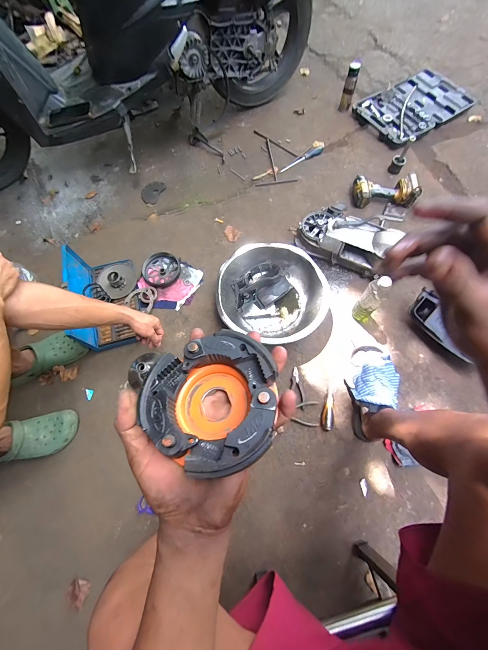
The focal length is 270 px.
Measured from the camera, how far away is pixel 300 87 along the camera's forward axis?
151.3 cm

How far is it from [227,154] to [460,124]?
1.17 meters

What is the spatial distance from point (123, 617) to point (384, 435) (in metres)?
0.62

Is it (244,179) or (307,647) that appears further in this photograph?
(244,179)

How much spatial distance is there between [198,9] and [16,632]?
190.9cm

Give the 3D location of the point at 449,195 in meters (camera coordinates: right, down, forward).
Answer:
(0.939, -0.593, 1.238)

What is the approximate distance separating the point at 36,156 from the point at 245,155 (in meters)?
1.03

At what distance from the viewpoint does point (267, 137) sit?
1.39m

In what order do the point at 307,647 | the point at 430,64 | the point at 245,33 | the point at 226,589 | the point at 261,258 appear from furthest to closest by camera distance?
the point at 430,64, the point at 245,33, the point at 261,258, the point at 226,589, the point at 307,647

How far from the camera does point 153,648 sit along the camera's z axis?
0.20 m

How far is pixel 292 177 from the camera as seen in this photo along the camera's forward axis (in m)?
1.23

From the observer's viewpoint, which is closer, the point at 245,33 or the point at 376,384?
the point at 376,384

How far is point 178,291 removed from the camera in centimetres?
98.3

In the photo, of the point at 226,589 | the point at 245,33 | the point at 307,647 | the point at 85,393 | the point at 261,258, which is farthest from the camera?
the point at 245,33

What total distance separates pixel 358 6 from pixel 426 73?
2.956 ft

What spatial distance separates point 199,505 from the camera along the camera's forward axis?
0.21 metres

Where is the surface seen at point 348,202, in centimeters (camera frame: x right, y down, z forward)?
(45.3, -53.0, 117.3)

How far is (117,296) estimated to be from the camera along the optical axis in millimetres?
940

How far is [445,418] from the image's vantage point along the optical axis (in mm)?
455

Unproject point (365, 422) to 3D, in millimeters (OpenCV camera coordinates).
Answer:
(343, 274, 761)

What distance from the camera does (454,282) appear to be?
18.2cm

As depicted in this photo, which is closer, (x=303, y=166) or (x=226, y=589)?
(x=226, y=589)

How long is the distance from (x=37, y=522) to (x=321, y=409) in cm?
84.6
